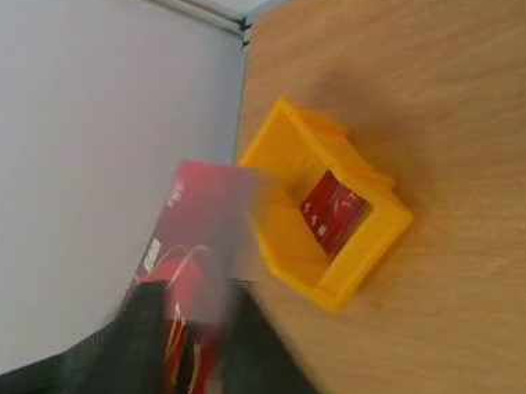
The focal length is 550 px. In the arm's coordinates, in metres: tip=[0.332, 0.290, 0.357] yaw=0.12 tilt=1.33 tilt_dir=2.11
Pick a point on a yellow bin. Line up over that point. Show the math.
Yellow bin: pixel (323, 154)
Where the gripper would land: (192, 311)
Error right in the image ~ -0.207 m (as if seen from straight overhead; perspective puts the point's pixel right of the landing spot)
Error up in the image ~ 0.237 m
Image right, in the arm's axes = (cos(yaw), sin(yaw)) = (cos(0.12), sin(0.12)) = (0.993, 0.120)
Image up, in the arm's axes = (-sin(yaw), cos(yaw)) = (-0.120, 0.993)
Move = error right * image right + error up * image up = -0.207 * (0.993, 0.120) + 0.237 * (-0.120, 0.993) = (-0.234, 0.211) m
Goal = tip + move = (0.332, 0.290) + (-0.234, 0.211) = (0.098, 0.501) m
Distance to move = sqrt((-0.234)**2 + 0.211**2) = 0.315 m
Lined up before the move (within 0.02 m)? 0.315 >= 0.02, so no
